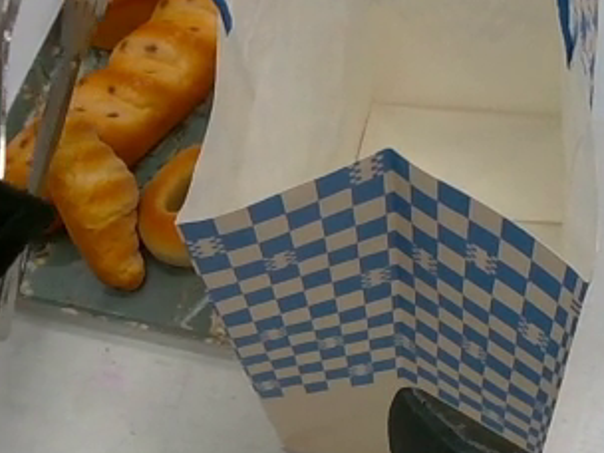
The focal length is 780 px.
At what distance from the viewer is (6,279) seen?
0.454 meters

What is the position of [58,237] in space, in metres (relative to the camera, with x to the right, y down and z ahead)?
(-0.194, 0.008, 0.605)

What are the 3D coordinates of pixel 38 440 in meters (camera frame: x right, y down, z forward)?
(-0.187, 0.151, 0.523)

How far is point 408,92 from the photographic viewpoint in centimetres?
59.3

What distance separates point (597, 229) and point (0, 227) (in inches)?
12.80

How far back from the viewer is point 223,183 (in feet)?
0.928

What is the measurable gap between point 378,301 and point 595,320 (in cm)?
22.8

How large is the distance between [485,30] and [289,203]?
0.929ft

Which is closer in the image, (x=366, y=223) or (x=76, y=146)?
(x=366, y=223)

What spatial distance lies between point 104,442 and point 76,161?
194 millimetres

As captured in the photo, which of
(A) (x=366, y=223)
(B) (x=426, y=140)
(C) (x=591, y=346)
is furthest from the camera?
(B) (x=426, y=140)

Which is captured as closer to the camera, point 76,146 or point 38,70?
point 76,146

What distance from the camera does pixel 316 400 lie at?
1.348 ft

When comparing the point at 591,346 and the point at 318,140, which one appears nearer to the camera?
the point at 318,140

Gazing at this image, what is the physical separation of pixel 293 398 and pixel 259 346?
0.070 m

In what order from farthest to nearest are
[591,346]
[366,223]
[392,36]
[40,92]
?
[40,92]
[392,36]
[591,346]
[366,223]

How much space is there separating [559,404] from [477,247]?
0.262 meters

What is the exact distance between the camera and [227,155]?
289 millimetres

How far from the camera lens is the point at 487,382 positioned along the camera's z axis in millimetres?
335

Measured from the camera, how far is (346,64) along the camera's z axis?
0.458 m

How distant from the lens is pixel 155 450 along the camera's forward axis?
0.506 meters

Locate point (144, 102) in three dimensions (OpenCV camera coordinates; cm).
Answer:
(-12.3, -9.5, 60.3)

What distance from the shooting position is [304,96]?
1.307 feet
